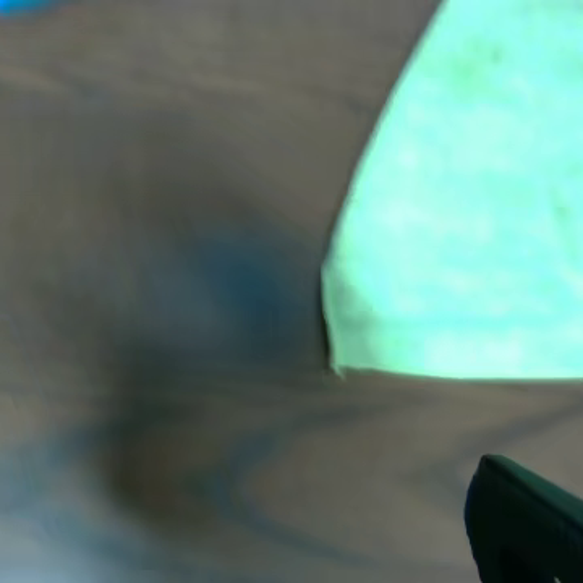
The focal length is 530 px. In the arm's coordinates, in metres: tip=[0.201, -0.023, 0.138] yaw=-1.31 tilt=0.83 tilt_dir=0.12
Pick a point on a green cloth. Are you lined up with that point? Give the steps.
Green cloth: pixel (531, 258)
Spot straight below the gripper: (167, 486)
Offset right in the picture ≈ 0.204 m
Offset up in the picture ≈ 0.126 m
Picture right, in the arm's axes = (cos(yaw), sin(yaw)) = (cos(-1.31), sin(-1.31)) = (0.258, -0.966)
Picture up, in the arm's axes = (-sin(yaw), cos(yaw)) = (0.966, 0.258)
Move = offset right × picture right + offset up × picture up = 0.204 × (0.258, -0.966) + 0.126 × (0.966, 0.258) = (0.174, -0.165) m
Goal = tip + move = (0.201, -0.023) + (0.174, -0.165) = (0.375, -0.188) m
Length of the move = √(0.174² + (-0.165)²) = 0.240 m
Lined up (within 0.02 m)? 0.240 ≥ 0.02, so no
